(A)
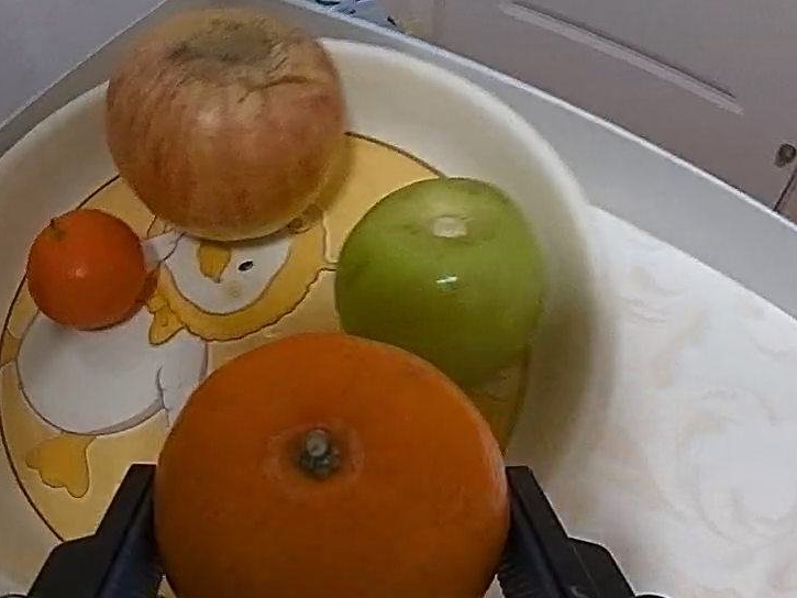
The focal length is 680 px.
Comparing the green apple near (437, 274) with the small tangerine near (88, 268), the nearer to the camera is the green apple.
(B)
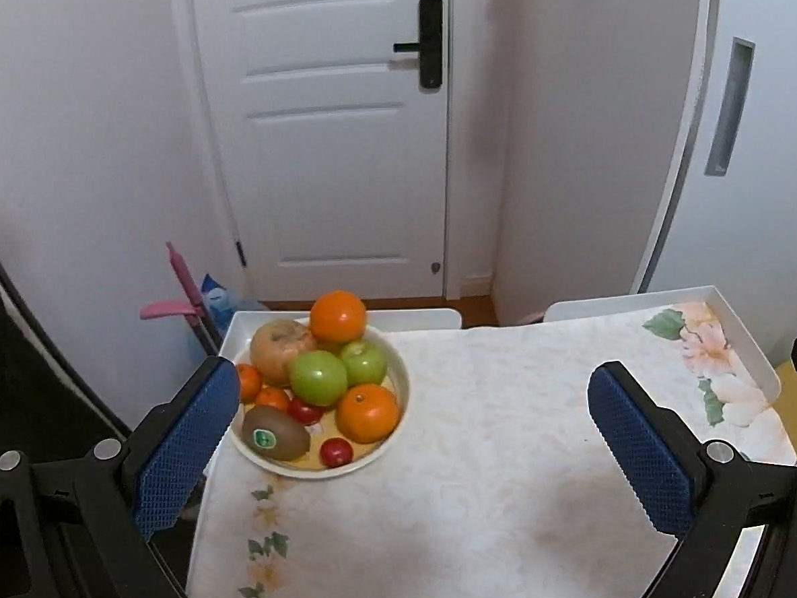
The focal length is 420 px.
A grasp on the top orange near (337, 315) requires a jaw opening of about 63 millimetres.
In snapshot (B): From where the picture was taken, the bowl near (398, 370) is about 416 millimetres away.
